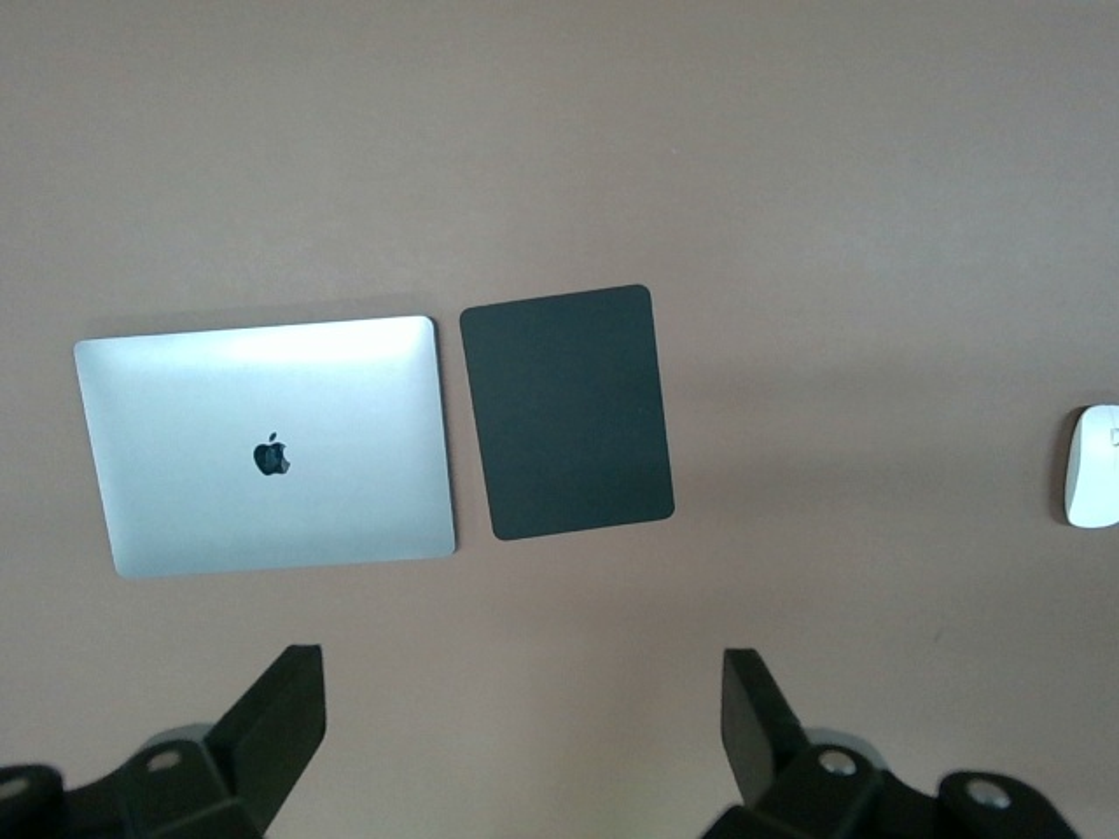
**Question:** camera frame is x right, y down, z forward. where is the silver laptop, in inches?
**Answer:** [-10.0, 0.7, 23.0]

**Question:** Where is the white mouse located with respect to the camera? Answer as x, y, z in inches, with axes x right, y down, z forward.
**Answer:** [18.3, 1.1, 23.3]

